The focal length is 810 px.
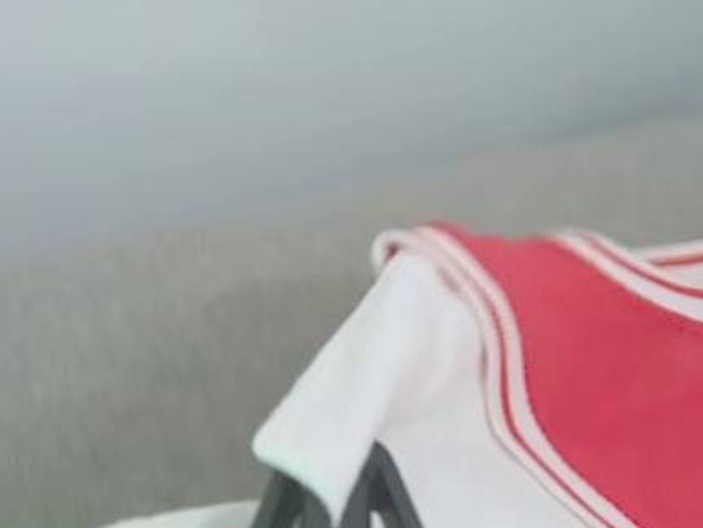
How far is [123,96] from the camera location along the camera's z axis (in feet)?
1.036

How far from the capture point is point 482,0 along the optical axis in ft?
1.100

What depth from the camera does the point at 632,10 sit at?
1.204 feet

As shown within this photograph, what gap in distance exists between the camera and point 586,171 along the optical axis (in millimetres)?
438

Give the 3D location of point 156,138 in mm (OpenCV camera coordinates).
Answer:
(-79, -51, 336)

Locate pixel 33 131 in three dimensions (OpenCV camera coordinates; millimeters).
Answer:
(-122, -51, 315)

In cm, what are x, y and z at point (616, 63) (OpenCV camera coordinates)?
(12.5, -9.4, 38.9)

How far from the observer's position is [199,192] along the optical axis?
1.205ft

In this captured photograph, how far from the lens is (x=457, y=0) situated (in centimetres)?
33.1

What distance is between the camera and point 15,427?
21.3cm

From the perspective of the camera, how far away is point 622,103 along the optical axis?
0.415 meters

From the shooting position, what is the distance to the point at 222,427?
21.6 centimetres
